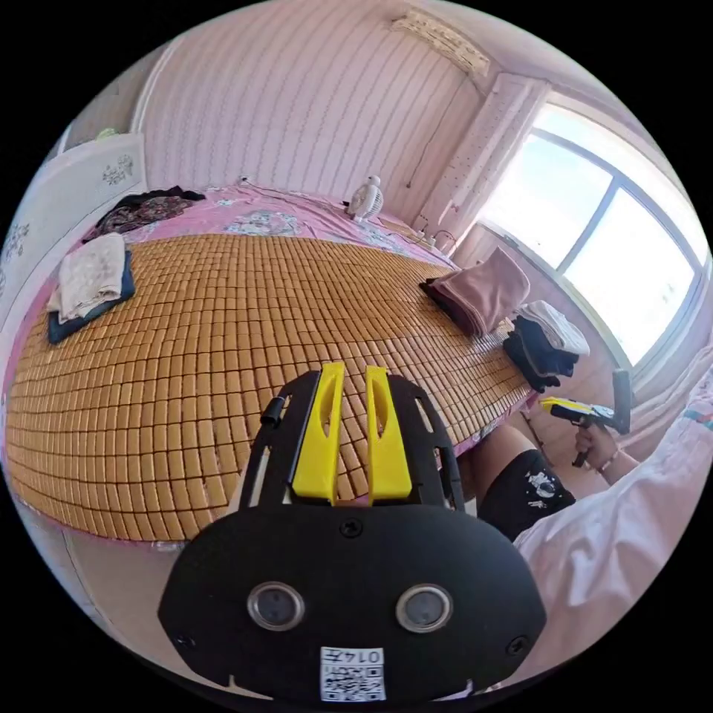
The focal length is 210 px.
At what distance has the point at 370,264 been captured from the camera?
714mm

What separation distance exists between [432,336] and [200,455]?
56.1 cm

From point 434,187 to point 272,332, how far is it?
2.23 metres

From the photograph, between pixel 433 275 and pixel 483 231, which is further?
pixel 483 231

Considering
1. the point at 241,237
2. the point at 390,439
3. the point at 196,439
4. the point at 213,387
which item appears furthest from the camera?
the point at 241,237

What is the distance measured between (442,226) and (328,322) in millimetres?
1836

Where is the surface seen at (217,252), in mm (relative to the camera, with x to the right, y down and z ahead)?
(-409, -321, 469)

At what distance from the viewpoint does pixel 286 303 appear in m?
0.43

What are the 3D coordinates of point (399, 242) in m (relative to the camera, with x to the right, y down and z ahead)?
(0.225, -0.696, 1.076)

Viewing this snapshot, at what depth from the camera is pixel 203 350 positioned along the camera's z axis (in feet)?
0.93

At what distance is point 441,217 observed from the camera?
156.7cm

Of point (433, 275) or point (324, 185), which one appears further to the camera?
point (324, 185)

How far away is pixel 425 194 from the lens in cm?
160.9

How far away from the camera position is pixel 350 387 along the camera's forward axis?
1.128 ft

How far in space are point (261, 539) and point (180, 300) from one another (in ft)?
1.58

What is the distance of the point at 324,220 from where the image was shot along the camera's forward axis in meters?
0.90

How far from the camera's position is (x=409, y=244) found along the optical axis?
111.9 centimetres

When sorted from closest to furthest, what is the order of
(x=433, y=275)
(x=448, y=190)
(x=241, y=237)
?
1. (x=241, y=237)
2. (x=433, y=275)
3. (x=448, y=190)

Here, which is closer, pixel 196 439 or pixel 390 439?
pixel 390 439

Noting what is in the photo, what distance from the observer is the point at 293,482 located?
6.2 centimetres

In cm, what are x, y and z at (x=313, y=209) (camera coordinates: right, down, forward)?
(-26.8, -88.3, 98.8)

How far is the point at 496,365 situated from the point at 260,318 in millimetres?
688

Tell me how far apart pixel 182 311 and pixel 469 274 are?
810mm
